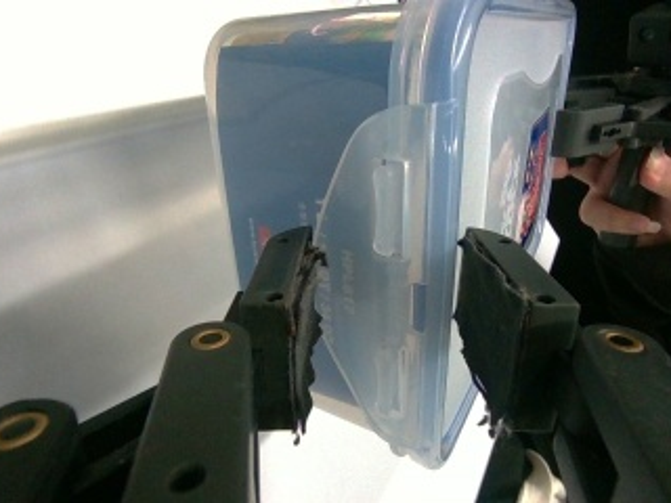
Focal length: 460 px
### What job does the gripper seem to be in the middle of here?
Gripping a plastic container

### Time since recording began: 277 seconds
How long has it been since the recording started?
It has been 277 seconds since the recording started.

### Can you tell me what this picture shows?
Dark gripper jaws are positioned around a clear plastic container with a blue side and a clip-on lid, while a hand holds some black equipment at the right.

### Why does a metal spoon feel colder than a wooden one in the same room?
Metal conducts heat away from your hand faster than wood does, so it feels colder.

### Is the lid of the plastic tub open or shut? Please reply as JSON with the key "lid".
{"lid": "shut"}

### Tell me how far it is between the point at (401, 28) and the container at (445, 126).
21 mm

